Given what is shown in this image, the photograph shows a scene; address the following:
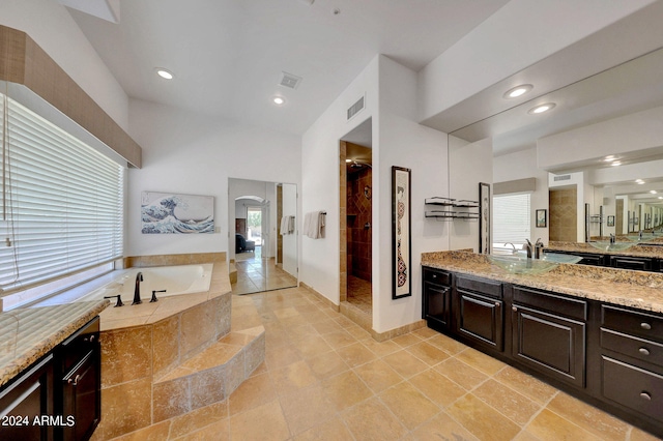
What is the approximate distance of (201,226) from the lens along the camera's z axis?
3.53 m

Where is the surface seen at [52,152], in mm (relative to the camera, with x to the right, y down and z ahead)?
(-2303, -560, 1800)

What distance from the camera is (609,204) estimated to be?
1719mm

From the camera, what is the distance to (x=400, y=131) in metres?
2.47

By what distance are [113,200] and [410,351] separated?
398 centimetres

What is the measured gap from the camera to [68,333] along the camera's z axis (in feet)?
3.34

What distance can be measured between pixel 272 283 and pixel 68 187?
302cm

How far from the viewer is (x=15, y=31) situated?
128 centimetres

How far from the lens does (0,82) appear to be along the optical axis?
4.24ft

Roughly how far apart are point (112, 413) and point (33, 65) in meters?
2.22

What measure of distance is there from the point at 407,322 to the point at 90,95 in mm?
4161

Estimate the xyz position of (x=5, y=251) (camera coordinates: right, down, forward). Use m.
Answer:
(-2.11, 0.20, 1.42)

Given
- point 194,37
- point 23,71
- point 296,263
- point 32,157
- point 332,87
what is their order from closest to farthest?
point 23,71, point 32,157, point 194,37, point 332,87, point 296,263

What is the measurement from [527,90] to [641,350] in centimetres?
206

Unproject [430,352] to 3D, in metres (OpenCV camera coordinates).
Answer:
(0.98, 1.31, 2.17)

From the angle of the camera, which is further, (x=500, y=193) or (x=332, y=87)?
(x=332, y=87)

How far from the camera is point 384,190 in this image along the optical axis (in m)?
2.38

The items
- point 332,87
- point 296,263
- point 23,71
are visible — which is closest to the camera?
point 23,71

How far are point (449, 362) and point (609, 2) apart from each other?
9.19 ft

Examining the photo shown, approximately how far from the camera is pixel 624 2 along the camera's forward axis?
129cm

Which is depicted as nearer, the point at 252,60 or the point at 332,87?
the point at 252,60

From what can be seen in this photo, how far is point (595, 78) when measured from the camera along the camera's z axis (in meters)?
1.69
